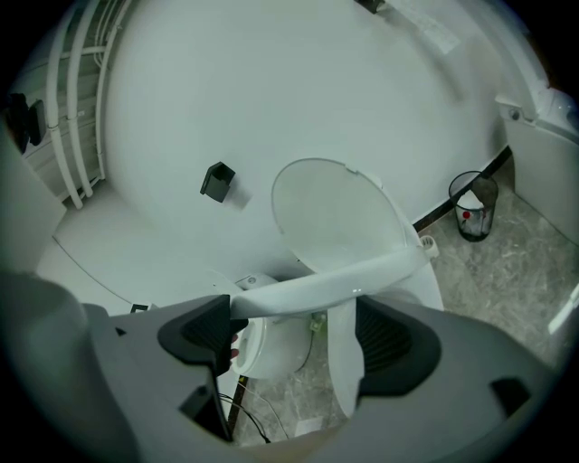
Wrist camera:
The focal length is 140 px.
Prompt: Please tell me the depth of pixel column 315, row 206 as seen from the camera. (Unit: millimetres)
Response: 382 mm

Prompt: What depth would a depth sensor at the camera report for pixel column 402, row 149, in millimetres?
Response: 428 mm

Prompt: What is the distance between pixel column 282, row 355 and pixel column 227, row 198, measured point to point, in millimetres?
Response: 960 mm

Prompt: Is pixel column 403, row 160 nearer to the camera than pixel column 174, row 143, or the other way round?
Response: pixel column 403, row 160

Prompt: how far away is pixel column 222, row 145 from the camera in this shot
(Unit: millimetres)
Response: 556 mm

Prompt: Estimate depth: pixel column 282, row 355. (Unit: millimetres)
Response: 604 mm

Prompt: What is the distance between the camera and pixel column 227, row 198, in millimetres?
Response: 750 mm

